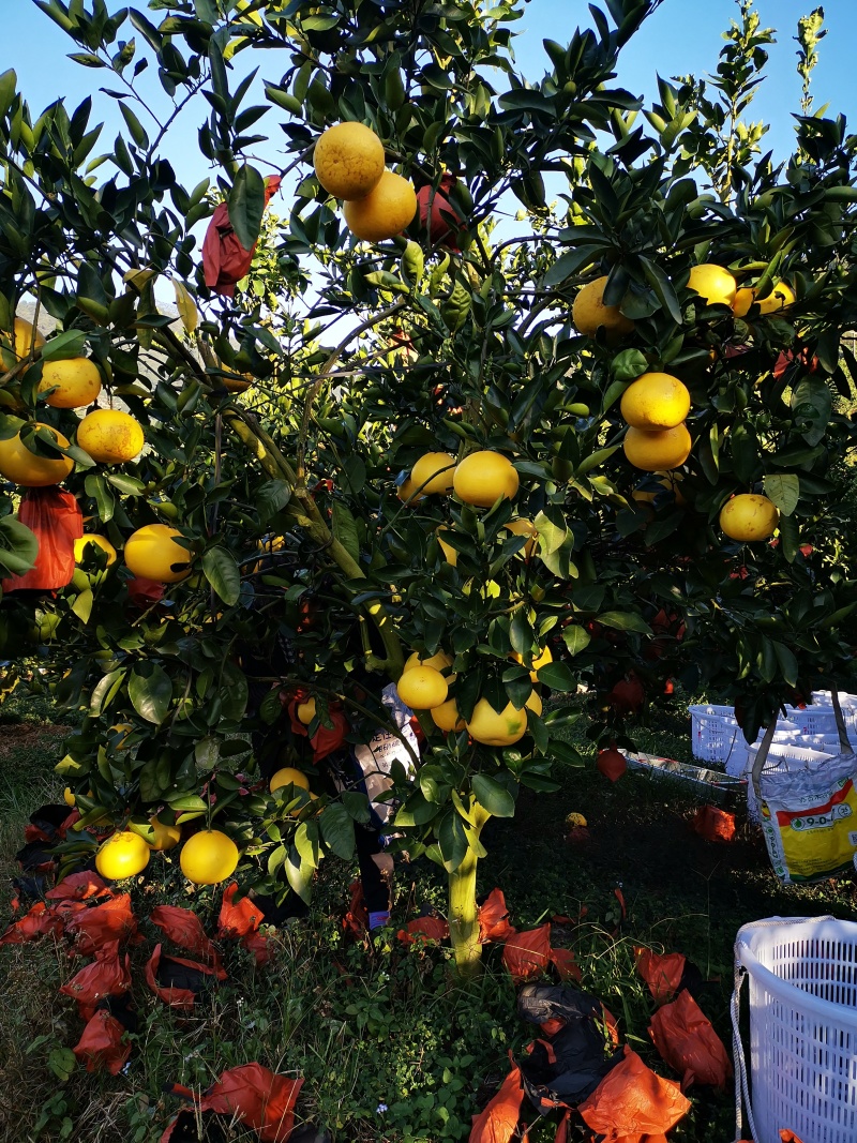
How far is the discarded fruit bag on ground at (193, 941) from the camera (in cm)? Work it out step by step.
Endpoints: (158, 906), (226, 977)
Real span ≈ 29.2 cm
Span in pixels = √((226 - 158)² + (977 - 906)²) = 98 px
Focal length ≈ 770 px
Depth = focal length · real span / span in pixels = 770 · 29.2 / 98 = 229.4 cm
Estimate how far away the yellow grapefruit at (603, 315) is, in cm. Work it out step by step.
Endpoints: (592, 280), (622, 334)
Real span ≈ 9.8 cm
Span in pixels = √((622 - 592)² + (334 - 280)²) = 62 px
Depth = focal length · real span / span in pixels = 770 · 9.8 / 62 = 121.7 cm
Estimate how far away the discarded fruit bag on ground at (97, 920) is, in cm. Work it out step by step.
Endpoints: (71, 948), (137, 920)
Real span ≈ 20.8 cm
Span in pixels = √((137 - 71)² + (948 - 920)²) = 72 px
Depth = focal length · real span / span in pixels = 770 · 20.8 / 72 = 222.4 cm
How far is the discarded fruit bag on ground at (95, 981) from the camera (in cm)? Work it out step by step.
Endpoints: (60, 991), (118, 943)
Real span ≈ 20.3 cm
Span in pixels = √((118 - 60)² + (991 - 943)²) = 75 px
Depth = focal length · real span / span in pixels = 770 · 20.3 / 75 = 208.4 cm
